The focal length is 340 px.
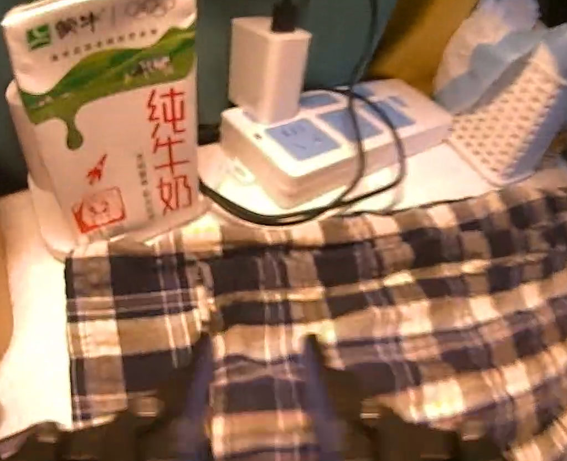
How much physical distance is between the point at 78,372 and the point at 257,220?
0.356 feet

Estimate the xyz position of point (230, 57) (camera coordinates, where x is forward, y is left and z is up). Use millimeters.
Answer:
(186, 30, 106)

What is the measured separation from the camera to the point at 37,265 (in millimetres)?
140

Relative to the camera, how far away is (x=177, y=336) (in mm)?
127

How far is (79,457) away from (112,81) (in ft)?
0.375

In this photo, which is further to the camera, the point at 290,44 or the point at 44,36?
the point at 290,44

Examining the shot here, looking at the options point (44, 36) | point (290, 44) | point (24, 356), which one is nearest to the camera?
point (44, 36)

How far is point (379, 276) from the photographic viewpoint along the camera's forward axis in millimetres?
160

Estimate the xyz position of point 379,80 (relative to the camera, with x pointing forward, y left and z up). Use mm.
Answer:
(276, -87, 135)

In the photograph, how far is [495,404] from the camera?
0.120 metres

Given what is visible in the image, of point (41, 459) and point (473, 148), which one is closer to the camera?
point (41, 459)

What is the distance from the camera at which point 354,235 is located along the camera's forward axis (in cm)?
16.8

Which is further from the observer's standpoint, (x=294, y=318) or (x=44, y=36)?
(x=294, y=318)

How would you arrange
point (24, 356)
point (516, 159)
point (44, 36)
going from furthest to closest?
point (516, 159), point (24, 356), point (44, 36)

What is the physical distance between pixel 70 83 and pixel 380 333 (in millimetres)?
152

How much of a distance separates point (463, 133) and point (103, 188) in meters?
0.277

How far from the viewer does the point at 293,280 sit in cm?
14.9

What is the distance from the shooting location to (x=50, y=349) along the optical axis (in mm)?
116

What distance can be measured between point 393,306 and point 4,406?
0.181m

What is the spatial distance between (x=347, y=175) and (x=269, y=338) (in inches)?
4.43

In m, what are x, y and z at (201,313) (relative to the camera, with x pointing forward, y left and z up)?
(0.134, 0.034, -0.034)

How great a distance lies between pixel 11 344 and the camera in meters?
0.112

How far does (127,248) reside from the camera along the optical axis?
0.135 meters
